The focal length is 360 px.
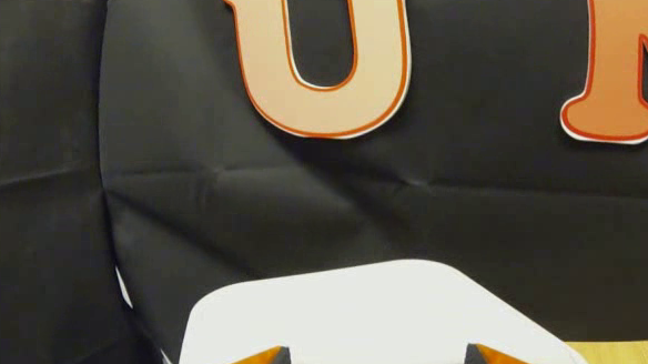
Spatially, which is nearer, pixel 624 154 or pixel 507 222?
pixel 624 154

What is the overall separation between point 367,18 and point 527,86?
0.213m

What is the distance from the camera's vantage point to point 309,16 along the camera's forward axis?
17.58 inches

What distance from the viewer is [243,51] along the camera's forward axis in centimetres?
53.0

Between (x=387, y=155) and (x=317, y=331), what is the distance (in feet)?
1.018

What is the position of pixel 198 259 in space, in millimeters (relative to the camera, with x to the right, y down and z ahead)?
(-274, 183, 706)

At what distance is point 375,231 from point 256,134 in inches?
10.40

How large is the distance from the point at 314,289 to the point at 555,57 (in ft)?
1.183

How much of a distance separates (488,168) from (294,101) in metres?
0.293

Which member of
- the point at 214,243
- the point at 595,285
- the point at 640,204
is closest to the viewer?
the point at 640,204

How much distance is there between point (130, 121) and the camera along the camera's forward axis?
0.621 m

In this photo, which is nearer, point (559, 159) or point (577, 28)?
point (577, 28)

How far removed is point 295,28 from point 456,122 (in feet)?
0.902

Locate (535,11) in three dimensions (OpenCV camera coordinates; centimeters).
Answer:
(22.3, -21.8, 29.3)

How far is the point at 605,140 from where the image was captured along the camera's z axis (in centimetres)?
30.2

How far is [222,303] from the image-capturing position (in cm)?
23.4

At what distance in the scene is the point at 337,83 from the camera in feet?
1.500

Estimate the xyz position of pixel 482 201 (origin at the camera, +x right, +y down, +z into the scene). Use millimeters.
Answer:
(200, 28, 413)

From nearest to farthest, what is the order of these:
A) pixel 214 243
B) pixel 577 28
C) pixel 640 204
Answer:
pixel 577 28 < pixel 640 204 < pixel 214 243

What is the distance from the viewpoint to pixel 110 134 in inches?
24.96

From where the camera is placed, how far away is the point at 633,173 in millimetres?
296

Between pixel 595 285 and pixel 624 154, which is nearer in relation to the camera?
pixel 624 154

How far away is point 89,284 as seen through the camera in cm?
60.7
